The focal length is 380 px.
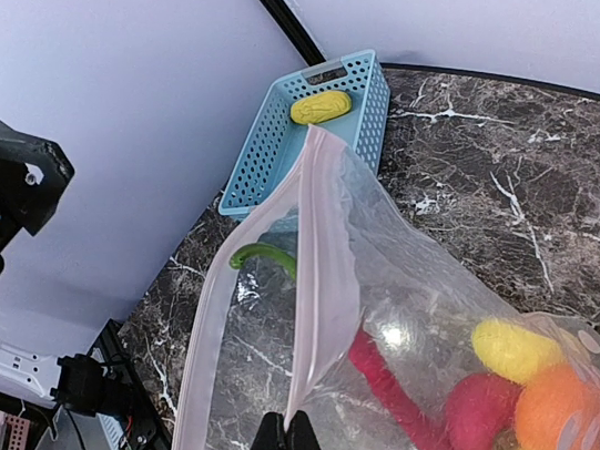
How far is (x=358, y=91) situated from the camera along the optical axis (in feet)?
2.04

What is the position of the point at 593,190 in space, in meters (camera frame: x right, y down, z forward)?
(0.329, -0.041, 0.337)

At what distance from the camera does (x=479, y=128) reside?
468mm

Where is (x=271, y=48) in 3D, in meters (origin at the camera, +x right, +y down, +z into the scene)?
(-0.058, -0.375, 0.746)

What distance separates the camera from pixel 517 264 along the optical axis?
0.35 m

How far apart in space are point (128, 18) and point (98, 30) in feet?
0.19

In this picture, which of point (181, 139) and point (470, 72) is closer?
point (470, 72)

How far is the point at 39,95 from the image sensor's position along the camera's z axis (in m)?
0.50

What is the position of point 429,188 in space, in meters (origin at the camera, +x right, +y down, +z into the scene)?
(0.165, -0.046, 0.464)

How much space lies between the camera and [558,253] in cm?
33.3

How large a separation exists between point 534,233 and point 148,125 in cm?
62.7

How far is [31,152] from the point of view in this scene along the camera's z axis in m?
0.12

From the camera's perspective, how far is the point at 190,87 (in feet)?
2.18

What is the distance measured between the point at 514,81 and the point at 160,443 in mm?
743

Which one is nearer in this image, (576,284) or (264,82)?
(576,284)

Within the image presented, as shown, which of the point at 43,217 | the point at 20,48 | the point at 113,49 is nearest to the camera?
the point at 43,217

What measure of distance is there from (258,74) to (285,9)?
154mm

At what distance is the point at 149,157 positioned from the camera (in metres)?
0.66

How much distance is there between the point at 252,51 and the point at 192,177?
0.29 m

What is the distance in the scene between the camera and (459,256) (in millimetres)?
396

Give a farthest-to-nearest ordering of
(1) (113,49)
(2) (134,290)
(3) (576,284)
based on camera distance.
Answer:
(2) (134,290)
(1) (113,49)
(3) (576,284)

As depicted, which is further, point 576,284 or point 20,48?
point 20,48

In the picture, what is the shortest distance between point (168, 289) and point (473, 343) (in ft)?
1.74
